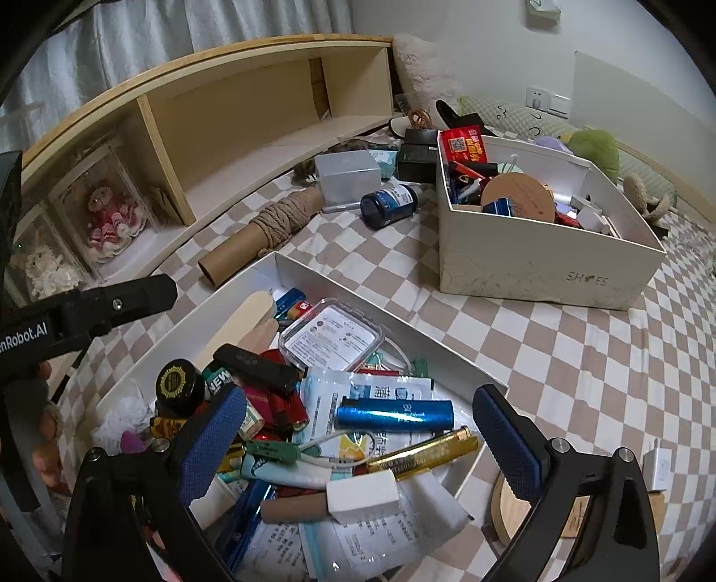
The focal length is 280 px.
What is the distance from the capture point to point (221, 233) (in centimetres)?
40.3

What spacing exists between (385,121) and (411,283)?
650 mm

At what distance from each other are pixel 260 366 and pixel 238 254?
0.18m

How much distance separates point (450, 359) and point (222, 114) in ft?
2.46

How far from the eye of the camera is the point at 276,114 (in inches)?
25.62

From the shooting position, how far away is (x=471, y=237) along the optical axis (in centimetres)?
24.4

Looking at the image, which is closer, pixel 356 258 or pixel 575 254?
pixel 575 254

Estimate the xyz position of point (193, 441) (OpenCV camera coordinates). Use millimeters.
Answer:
(-53, 42, 68)

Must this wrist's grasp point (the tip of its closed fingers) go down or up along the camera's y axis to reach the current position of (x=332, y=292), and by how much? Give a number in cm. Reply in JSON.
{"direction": "up", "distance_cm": 5.2}

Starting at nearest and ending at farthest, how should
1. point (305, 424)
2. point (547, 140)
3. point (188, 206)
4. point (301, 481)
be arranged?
point (301, 481)
point (305, 424)
point (188, 206)
point (547, 140)

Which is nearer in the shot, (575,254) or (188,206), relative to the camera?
(575,254)

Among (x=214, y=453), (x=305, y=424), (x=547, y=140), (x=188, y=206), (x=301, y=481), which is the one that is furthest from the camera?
(x=547, y=140)

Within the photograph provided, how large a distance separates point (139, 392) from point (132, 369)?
0.03 meters

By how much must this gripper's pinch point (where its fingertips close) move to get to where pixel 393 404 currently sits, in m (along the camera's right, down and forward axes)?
(0.021, 0.028, 0.049)

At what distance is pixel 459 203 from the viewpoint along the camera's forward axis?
13.10 inches

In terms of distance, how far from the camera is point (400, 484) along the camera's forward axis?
151 mm

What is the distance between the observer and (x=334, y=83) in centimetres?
70.7

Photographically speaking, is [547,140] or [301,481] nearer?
[301,481]

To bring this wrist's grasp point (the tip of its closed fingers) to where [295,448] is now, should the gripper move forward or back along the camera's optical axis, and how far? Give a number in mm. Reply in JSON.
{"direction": "forward", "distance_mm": 29}

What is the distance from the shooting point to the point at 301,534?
0.12m

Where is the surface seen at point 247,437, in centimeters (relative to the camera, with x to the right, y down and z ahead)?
(-8.1, 9.2, 17.0)

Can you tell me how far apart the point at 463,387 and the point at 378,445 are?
0.09 m

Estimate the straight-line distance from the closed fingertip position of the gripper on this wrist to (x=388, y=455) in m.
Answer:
0.07

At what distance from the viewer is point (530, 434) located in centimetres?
7.1

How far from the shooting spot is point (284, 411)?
18.5cm

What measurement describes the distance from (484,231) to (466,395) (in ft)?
0.49

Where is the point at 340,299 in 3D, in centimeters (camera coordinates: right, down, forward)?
(-1.9, -0.8, 26.1)
